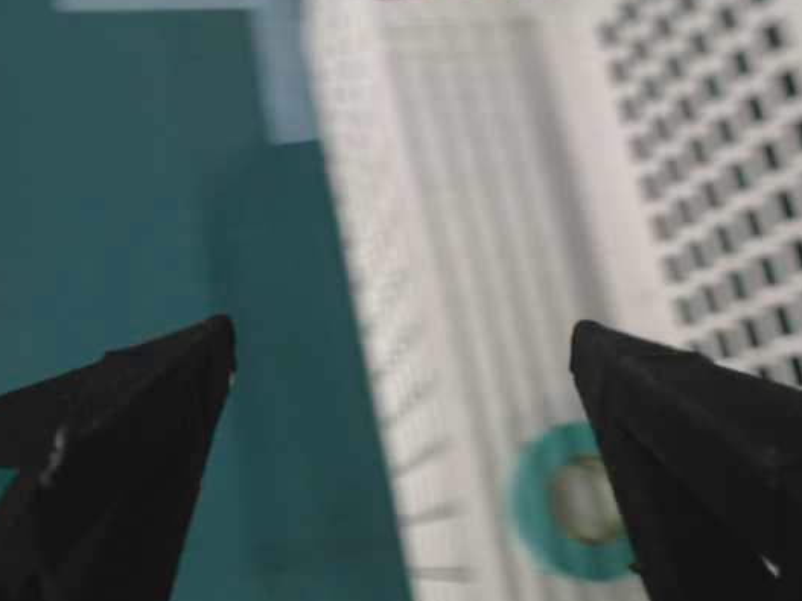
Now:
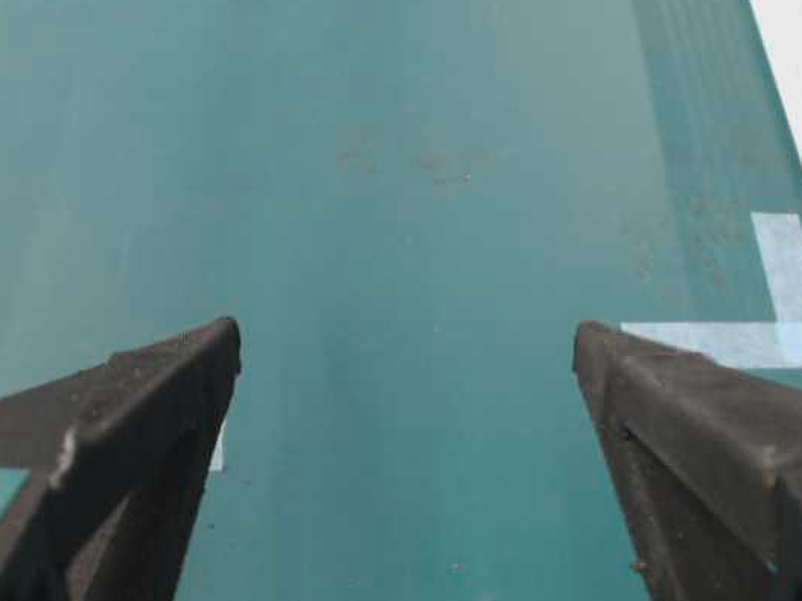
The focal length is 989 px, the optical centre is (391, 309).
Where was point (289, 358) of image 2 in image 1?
out of view
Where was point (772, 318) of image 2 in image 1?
out of view
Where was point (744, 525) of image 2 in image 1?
on the gripper
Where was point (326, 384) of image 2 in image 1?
out of view
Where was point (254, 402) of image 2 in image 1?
out of view
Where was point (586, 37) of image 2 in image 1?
hidden
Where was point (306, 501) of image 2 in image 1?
out of view
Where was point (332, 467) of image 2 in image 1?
out of view
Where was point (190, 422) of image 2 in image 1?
on the gripper
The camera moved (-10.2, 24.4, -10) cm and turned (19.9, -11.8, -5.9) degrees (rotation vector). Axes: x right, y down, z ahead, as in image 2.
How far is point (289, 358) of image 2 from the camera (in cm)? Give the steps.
In image 1: out of view, so can't triangulate
Depth by eye: about 32.0 cm
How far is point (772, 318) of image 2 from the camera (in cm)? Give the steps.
In image 1: out of view, so can't triangulate
Depth by eye: about 34.1 cm
